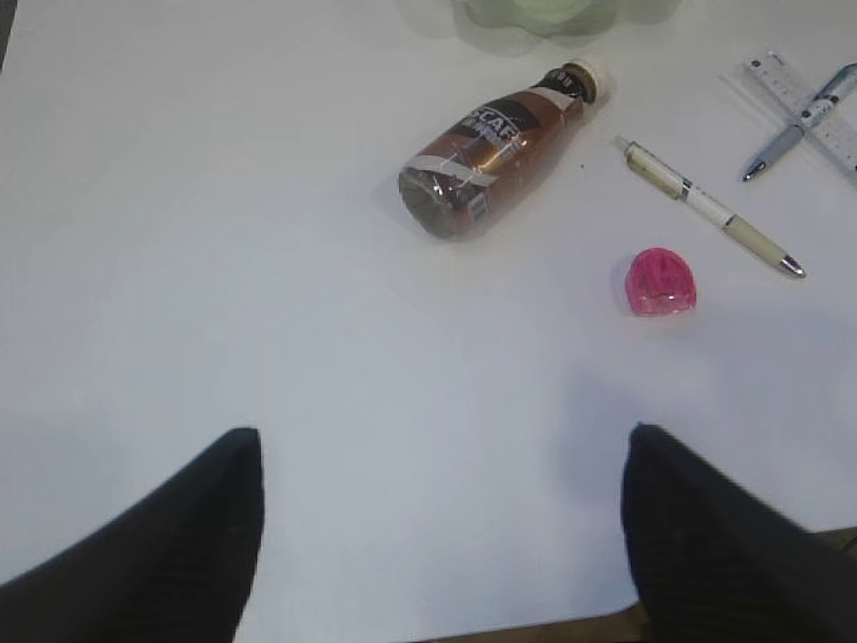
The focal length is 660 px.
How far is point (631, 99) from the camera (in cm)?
48.1
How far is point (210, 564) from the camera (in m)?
0.096
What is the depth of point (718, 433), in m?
0.374
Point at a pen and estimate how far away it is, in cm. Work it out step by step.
Position in the image: (710, 206)
Edges: (620, 146), (804, 278)
Size in pixels = sqrt((804 - 620)^2 + (278 - 146)^2) = 226 px
True size: about 14.5 cm
Depth = focal length * true size / size in pixels = 660 * 14.5 / 226 = 42.3 cm
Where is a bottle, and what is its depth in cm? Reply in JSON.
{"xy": [489, 149], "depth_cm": 40.3}
